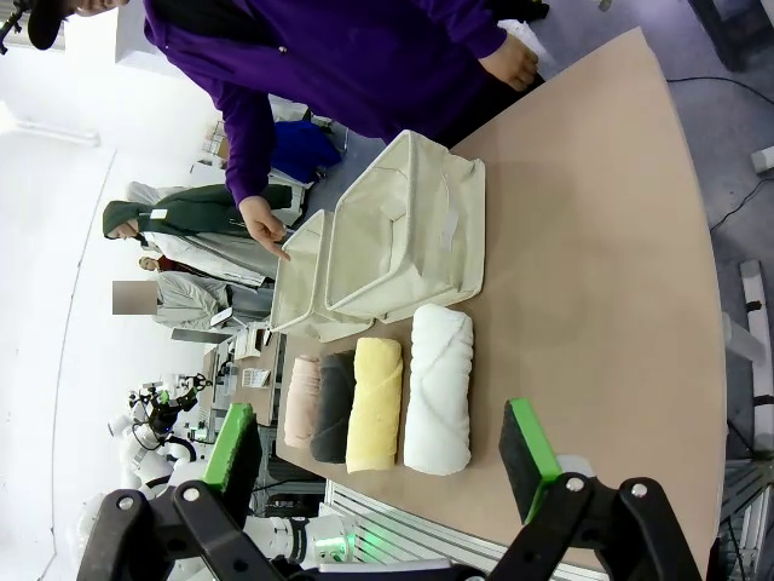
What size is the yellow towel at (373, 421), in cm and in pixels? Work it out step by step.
Real size ~ 20.9 cm
Edge pixels: (369, 469), (381, 339)
Size in the image = sqrt((381 - 369)**2 + (469 - 339)**2) = 131 px
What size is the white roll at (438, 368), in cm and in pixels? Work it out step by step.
Real size ~ 21.2 cm
Edge pixels: (436, 475), (440, 306)
Size in the image = sqrt((440 - 436)**2 + (475 - 306)**2) = 169 px
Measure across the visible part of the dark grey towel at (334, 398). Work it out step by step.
Real size ~ 20.6 cm
Edge pixels: (326, 461), (340, 354)
Size in the image = sqrt((340 - 326)**2 + (461 - 354)**2) = 108 px
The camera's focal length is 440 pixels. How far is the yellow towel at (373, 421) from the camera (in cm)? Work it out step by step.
Distance from the camera = focal length * real size / size in the image = 440 * 20.9 / 131 = 70.2 cm
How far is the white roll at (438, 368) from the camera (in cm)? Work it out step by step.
Distance from the camera = focal length * real size / size in the image = 440 * 21.2 / 169 = 55.2 cm
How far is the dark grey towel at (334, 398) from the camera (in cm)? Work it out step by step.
Distance from the camera = focal length * real size / size in the image = 440 * 20.6 / 108 = 83.9 cm
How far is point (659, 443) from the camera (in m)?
0.325
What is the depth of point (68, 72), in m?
3.485
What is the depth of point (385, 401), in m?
0.680
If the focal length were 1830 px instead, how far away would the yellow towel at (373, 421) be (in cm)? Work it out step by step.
Distance from the camera = focal length * real size / size in the image = 1830 * 20.9 / 131 = 292.0 cm
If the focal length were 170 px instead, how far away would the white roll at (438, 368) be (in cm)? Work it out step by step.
Distance from the camera = focal length * real size / size in the image = 170 * 21.2 / 169 = 21.3 cm
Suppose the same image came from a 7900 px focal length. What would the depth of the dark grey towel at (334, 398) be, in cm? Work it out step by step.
Distance from the camera = focal length * real size / size in the image = 7900 * 20.6 / 108 = 1506.9 cm
